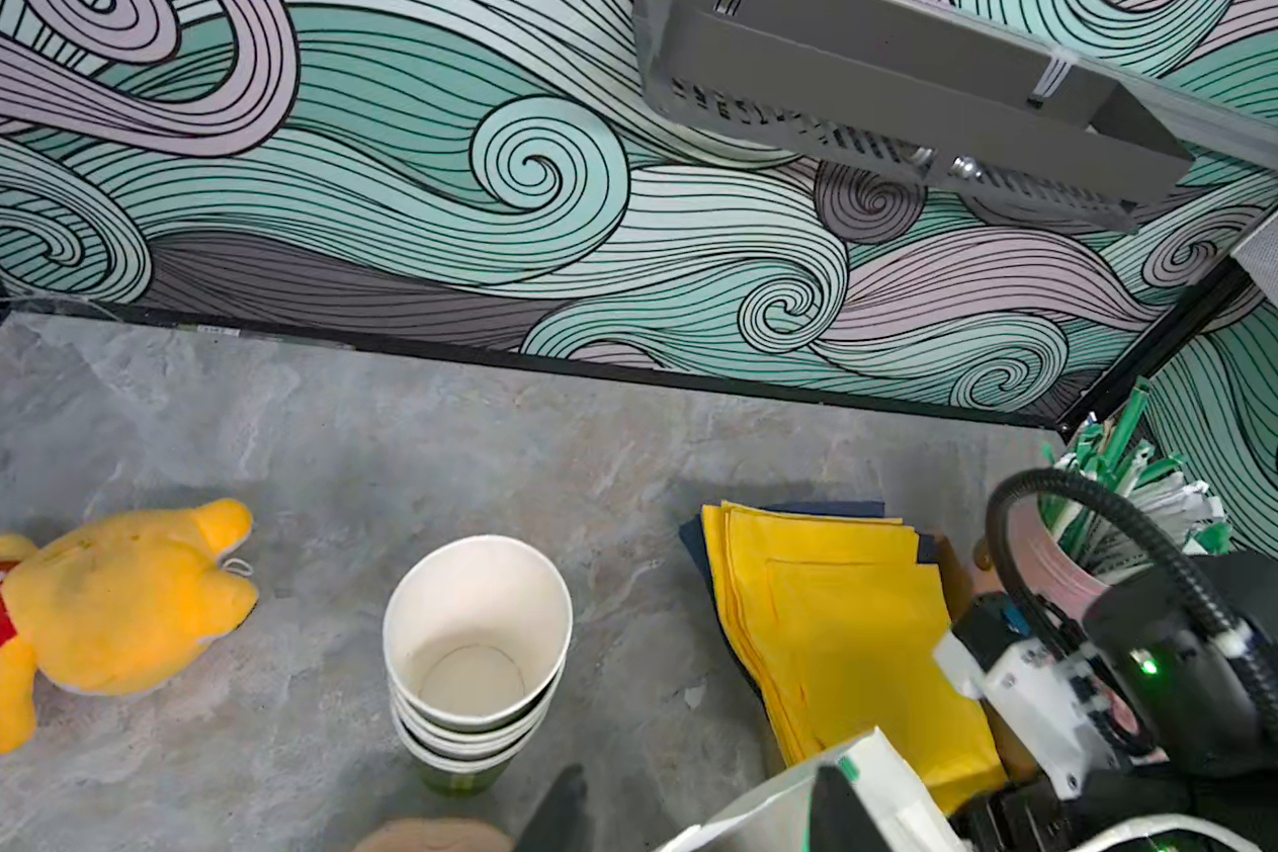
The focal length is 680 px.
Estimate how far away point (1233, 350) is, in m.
0.78
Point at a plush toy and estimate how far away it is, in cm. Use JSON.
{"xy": [35, 618], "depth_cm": 38.0}
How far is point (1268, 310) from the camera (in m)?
0.76
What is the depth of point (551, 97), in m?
0.55
